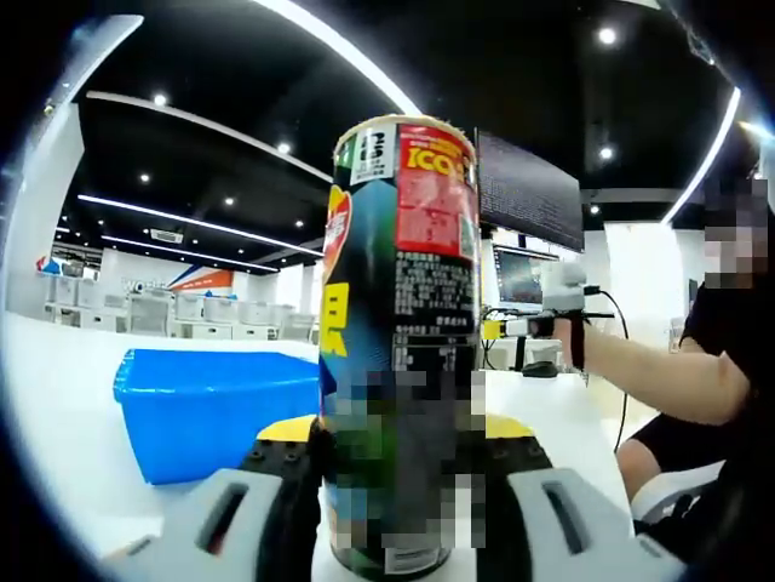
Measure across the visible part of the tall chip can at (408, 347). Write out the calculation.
Actual span: about 5.3 cm
Edges: (319, 345), (474, 350)
Apparent span = sqrt((474 - 319)^2 + (350 - 345)^2) = 155 px
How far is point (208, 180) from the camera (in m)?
2.850
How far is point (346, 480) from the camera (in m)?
0.073
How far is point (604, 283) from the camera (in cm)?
328.2
